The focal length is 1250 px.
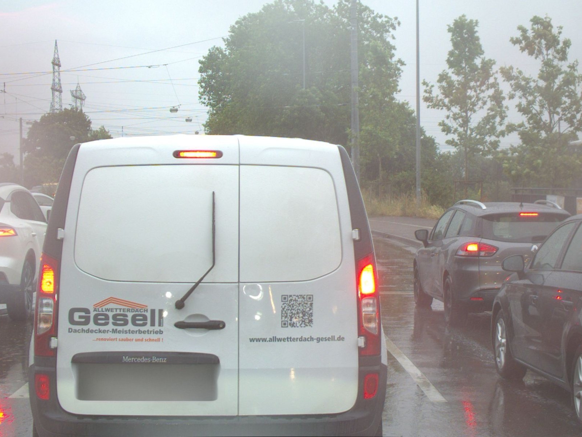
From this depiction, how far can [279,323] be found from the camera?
5770 mm

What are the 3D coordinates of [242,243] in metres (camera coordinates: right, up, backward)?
(-0.22, -0.12, -5.79)

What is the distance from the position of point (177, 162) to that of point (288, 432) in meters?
1.35

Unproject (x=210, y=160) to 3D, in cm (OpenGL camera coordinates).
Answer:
(-38, 27, -586)

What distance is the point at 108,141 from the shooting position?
5.77 m

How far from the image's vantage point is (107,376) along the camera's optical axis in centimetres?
576

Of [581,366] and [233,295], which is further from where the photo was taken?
[581,366]

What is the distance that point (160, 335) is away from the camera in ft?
18.8

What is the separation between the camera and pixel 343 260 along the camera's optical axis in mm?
5788

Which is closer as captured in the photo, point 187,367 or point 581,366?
point 187,367

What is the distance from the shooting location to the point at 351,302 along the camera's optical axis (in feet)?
19.2

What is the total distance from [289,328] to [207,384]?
0.46 meters

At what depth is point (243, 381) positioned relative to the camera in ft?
18.8

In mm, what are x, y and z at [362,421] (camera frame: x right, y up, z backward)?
(327, -923, -5733)

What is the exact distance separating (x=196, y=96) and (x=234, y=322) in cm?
105

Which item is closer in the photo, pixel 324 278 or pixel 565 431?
pixel 324 278

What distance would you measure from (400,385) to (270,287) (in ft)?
2.49

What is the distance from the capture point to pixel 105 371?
573 cm

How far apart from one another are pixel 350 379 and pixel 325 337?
23 centimetres

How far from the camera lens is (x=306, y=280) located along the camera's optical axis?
5.80 meters

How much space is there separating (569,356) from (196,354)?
262 cm
